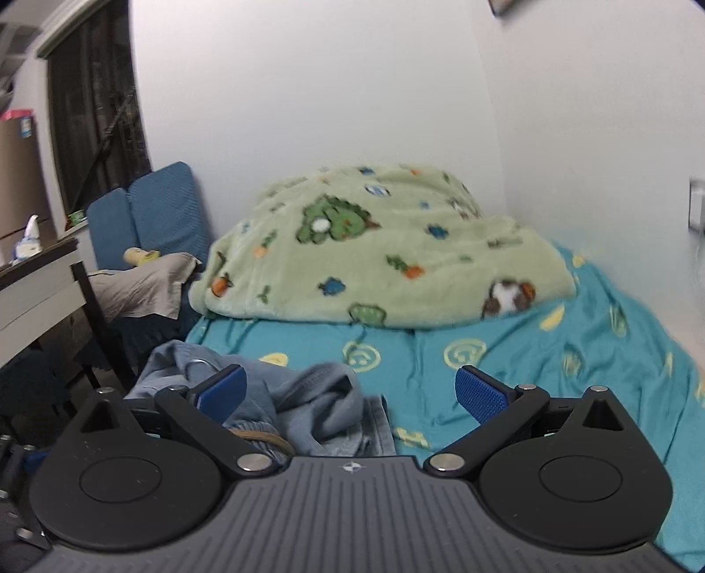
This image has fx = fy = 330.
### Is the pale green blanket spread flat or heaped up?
It is heaped up in a mound at the back of the bed.

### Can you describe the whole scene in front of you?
You are facing a bed in a room with plain white walls, with your two gripper fingers in the foreground. The bed has a patterned teal sheet, with a pale green printed blanket towards the back and a grey-blue piece of clothing nearer to you. On the left are a table, a blue chair with things on it, and a dark window.

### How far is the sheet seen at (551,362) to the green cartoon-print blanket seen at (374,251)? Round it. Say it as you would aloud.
forty-two centimetres

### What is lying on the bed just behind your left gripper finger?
A grey-blue piece of clothing

